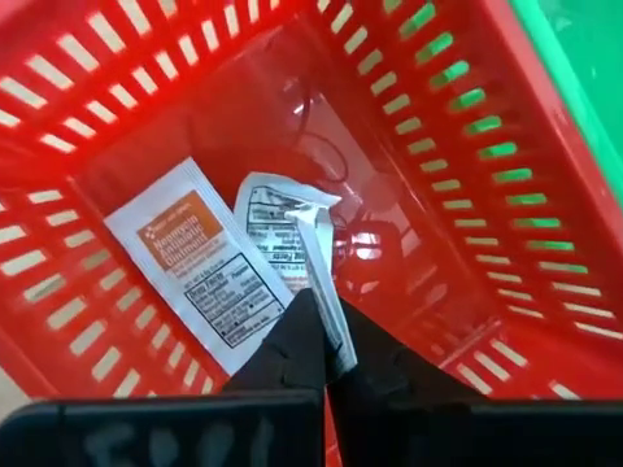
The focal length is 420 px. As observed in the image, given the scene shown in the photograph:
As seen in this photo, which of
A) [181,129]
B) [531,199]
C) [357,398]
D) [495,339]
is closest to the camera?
[357,398]

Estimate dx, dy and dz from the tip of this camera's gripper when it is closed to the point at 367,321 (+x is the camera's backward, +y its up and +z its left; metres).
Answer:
(0.022, 0.002, -0.008)

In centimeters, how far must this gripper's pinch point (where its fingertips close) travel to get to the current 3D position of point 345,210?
3.8

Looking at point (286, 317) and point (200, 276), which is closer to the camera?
point (286, 317)

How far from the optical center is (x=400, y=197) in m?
0.137

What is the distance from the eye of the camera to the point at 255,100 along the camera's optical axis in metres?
0.126

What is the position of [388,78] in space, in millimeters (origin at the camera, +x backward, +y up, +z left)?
(-117, 43, -21)

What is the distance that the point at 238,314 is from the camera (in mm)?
127

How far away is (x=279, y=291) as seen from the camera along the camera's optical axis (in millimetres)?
129

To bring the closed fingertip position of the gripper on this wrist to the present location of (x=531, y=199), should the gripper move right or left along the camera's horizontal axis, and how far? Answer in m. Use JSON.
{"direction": "right", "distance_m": 0.048}

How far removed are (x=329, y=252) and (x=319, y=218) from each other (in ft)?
0.036

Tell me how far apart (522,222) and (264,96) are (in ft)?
0.262

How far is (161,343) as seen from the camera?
0.115 m

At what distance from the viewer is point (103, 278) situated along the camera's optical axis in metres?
0.109

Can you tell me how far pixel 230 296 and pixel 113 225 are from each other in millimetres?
40

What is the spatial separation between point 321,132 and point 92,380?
91mm

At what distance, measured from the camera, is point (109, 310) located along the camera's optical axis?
10.3 centimetres

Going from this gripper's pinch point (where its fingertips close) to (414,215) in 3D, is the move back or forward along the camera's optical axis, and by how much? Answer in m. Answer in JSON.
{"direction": "forward", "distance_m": 0.029}

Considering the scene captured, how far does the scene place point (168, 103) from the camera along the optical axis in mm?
120

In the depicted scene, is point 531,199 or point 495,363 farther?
point 495,363

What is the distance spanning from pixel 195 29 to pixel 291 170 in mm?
47

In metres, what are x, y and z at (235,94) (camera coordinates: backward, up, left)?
(-0.125, 0.042, 0.023)

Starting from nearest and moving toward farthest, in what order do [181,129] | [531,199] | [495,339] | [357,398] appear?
[357,398] < [531,199] < [181,129] < [495,339]

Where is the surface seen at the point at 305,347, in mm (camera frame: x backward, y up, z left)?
(-74, -20, 1)

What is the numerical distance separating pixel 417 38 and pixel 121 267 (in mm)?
100

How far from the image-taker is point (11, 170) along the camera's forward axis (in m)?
0.095
